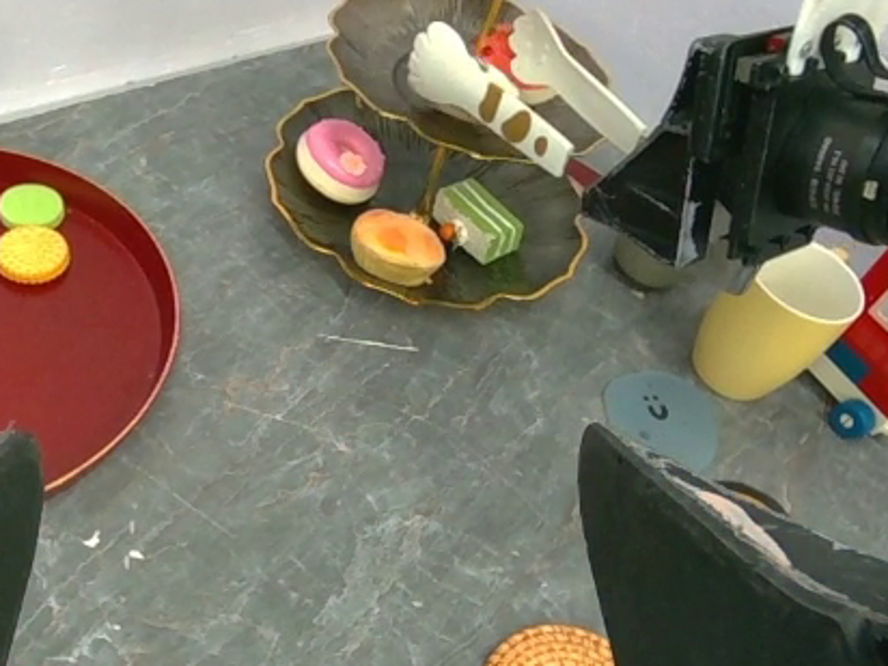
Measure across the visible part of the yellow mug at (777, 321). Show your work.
True size ≈ 12.1 cm
Endpoints: (699, 376), (850, 270)
Size in pixels = √((850 − 699)² + (376 − 270)²) = 184 px
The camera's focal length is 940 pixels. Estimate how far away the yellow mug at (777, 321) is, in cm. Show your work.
Distance from the camera = focal length × true size ÷ size in pixels = 940 × 12.1 ÷ 184 = 61.8 cm
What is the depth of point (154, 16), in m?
0.771
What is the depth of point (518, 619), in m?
0.528
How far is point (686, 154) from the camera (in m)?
0.399
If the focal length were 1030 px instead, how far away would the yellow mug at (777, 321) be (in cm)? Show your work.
Distance from the camera = focal length × true size ÷ size in pixels = 1030 × 12.1 ÷ 184 = 67.7 cm
